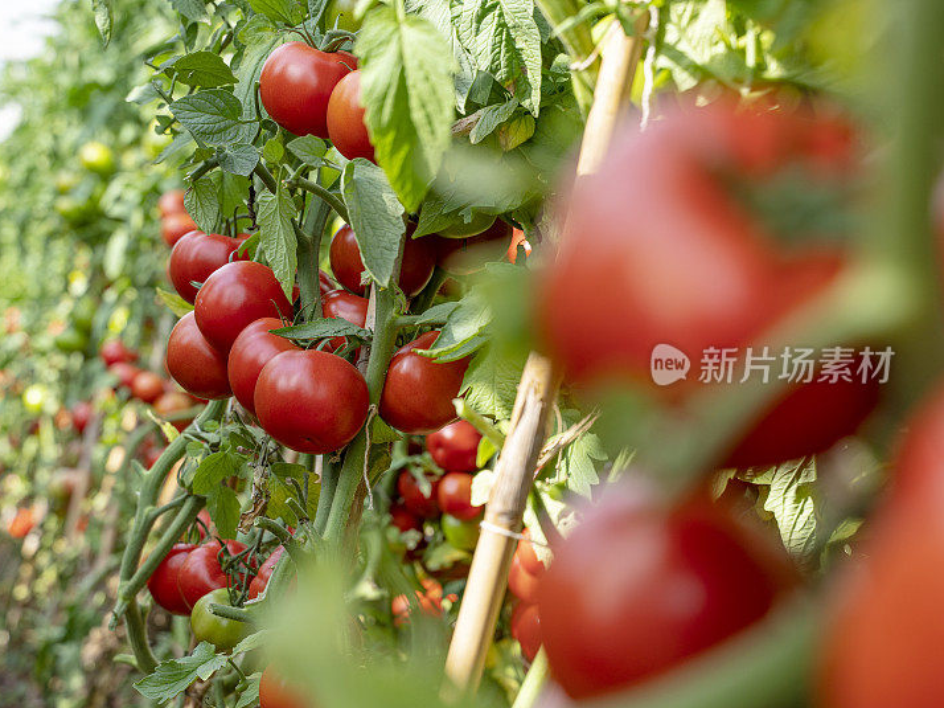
Who is nearer to the camera, the red tomato at pixel (669, 244) or the green stem at pixel (374, 393)?
red tomato
If you measured the red tomato at pixel (669, 244) with a tape, what would you get along its longest side, in centimetres?
8.5
